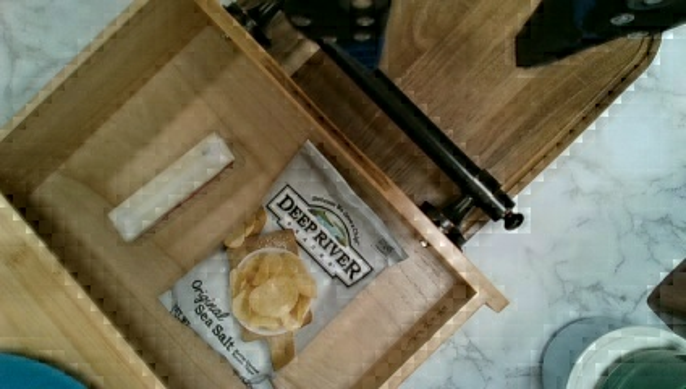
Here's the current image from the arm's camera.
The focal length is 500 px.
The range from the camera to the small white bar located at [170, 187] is 0.43 metres.
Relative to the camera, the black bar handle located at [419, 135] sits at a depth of 0.39 metres.
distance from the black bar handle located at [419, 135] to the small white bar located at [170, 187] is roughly 0.22 metres
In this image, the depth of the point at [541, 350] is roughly 0.44 metres.
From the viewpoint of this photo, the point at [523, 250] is 0.45 metres away.
